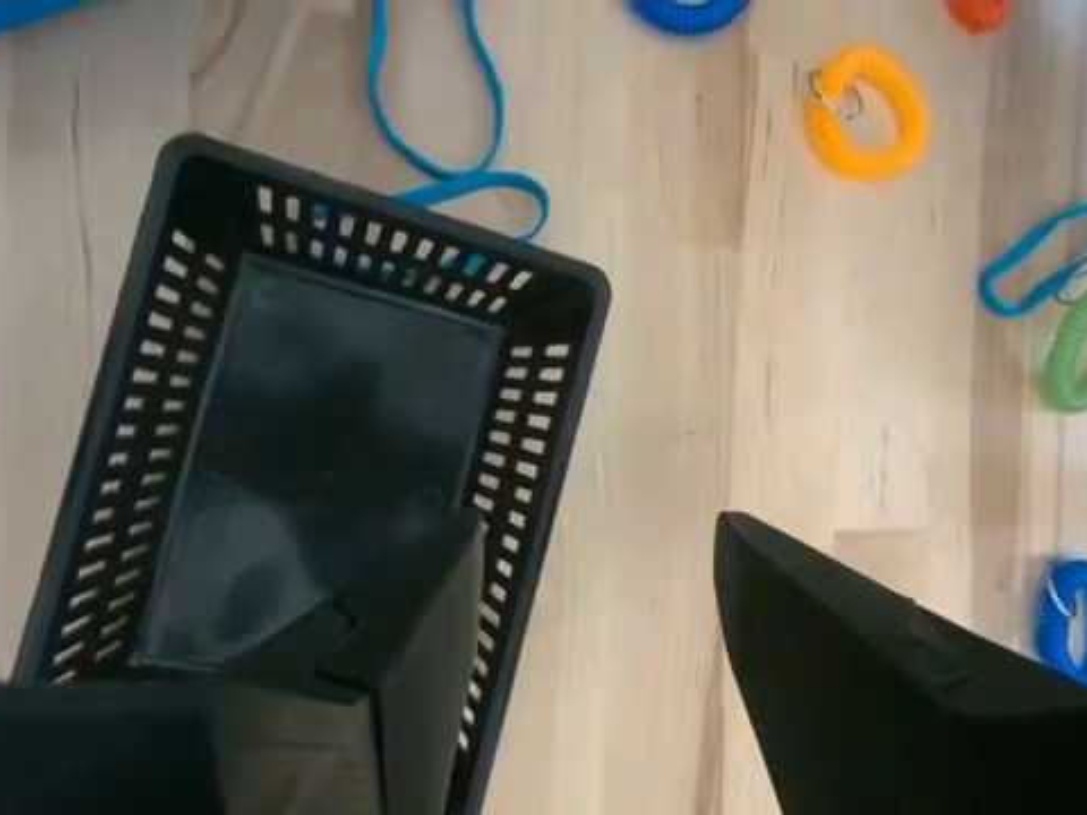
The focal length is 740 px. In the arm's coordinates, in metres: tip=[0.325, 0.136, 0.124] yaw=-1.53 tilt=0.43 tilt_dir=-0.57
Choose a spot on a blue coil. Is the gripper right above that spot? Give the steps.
Blue coil: pixel (1081, 578)
Spot straight below the gripper: (473, 466)
Error right in the image ≈ 0.260 m
Error up in the image ≈ -0.052 m
Image right, in the arm's axes = (cos(yaw), sin(yaw)) = (cos(-1.53), sin(-1.53)) = (0.041, -0.999)
Image up, in the arm's axes = (-sin(yaw), cos(yaw)) = (0.999, 0.041)
Move = error right × image right + error up × image up = 0.260 × (0.041, -0.999) + (-0.052) × (0.999, 0.041) = (-0.041, -0.262) m
New position = tip + move = (0.325, 0.136) + (-0.041, -0.262) = (0.284, -0.126) m
Length of the move = √((-0.041)² + (-0.262)²) = 0.265 m
Lined up (within 0.02 m)? 0.265 ≥ 0.02, so no
